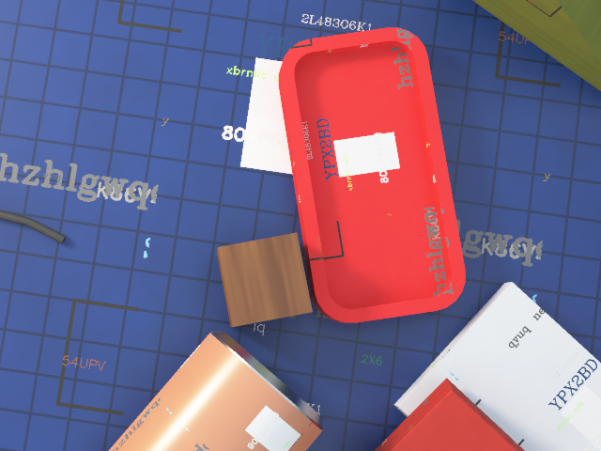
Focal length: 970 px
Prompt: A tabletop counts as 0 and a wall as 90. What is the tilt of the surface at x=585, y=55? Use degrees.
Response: 90

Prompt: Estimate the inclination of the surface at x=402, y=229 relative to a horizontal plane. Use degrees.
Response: 0

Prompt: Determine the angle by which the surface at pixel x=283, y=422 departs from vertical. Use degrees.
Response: 65

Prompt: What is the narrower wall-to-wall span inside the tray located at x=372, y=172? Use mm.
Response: 66

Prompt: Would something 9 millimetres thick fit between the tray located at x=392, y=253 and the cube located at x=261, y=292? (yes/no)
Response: No.

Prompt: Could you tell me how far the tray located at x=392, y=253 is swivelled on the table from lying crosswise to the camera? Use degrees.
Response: 81

